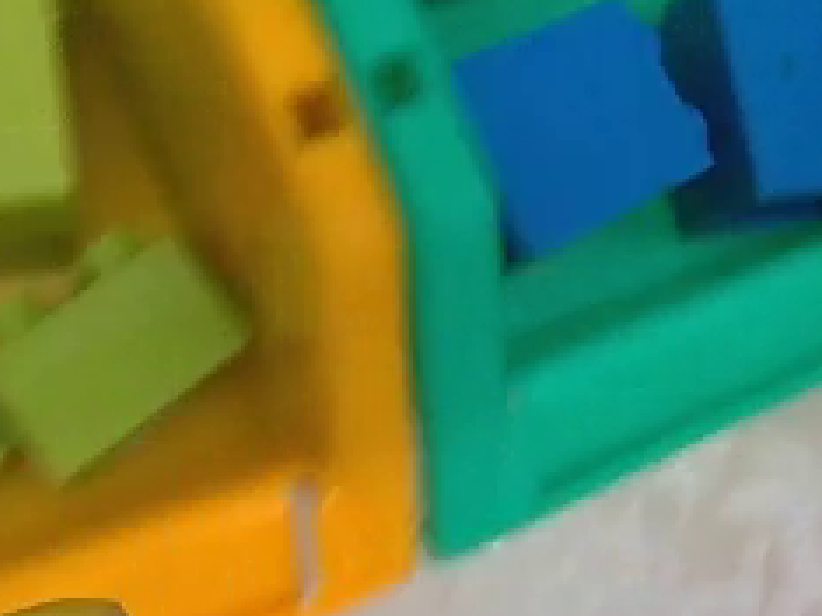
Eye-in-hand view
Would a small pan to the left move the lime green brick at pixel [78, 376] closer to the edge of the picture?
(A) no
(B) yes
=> A
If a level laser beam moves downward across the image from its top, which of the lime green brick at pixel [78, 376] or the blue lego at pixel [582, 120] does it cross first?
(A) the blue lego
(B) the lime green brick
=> A
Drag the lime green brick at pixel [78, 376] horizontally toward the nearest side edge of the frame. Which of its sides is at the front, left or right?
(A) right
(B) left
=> B
